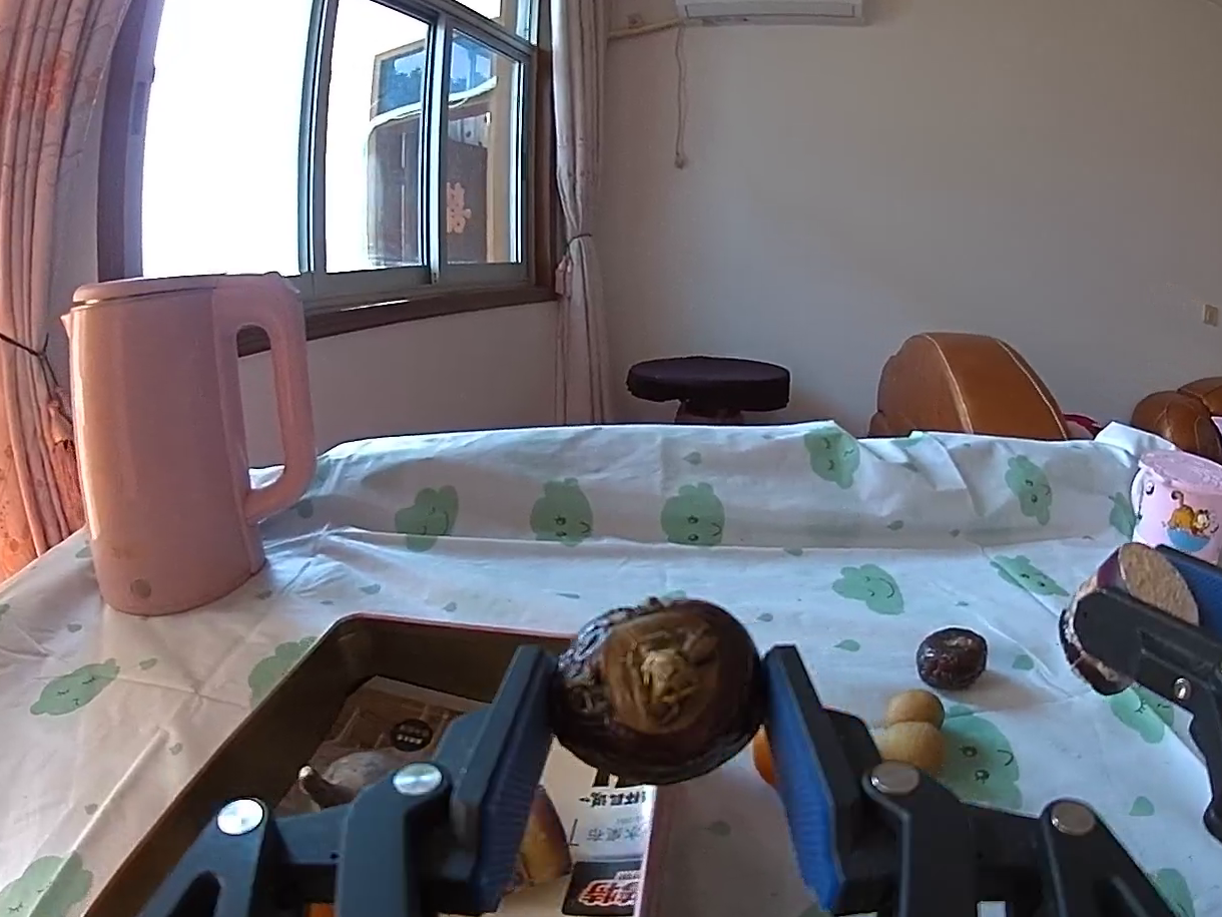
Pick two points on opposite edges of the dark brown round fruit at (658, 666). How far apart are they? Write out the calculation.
Physical size ≈ 3.5 cm
Edges: (658, 598), (658, 786)
Size in the image = 786 − 598 = 188 px
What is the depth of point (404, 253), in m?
1.622
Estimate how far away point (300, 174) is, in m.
1.135
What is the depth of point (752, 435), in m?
0.471
